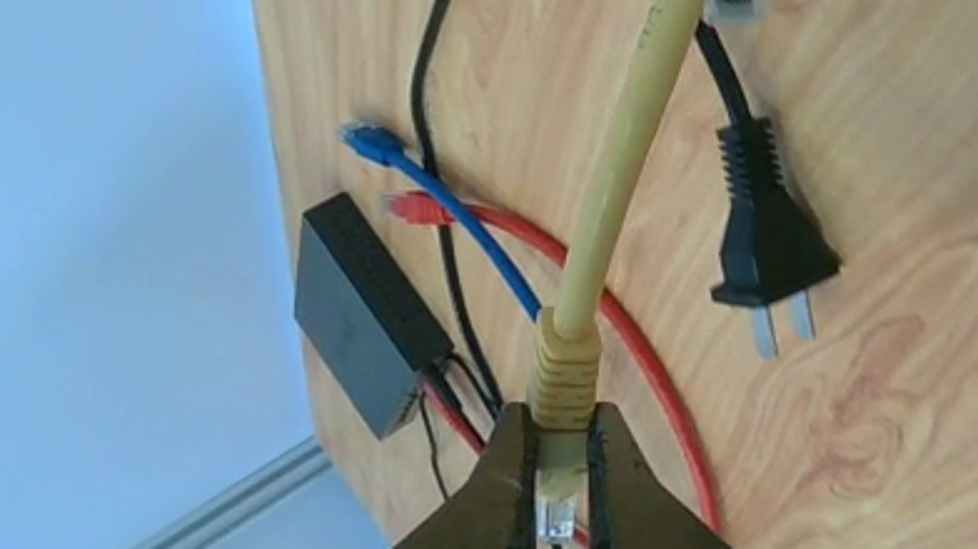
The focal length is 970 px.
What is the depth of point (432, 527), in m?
0.096
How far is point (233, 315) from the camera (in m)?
0.705
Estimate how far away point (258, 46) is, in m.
0.490
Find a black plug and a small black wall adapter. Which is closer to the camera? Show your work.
Black plug: pixel (774, 250), depth ≈ 22.3 cm
Small black wall adapter: pixel (365, 315), depth ≈ 48.8 cm
Compare the depths: 22.3 < 48.8
Answer: black plug
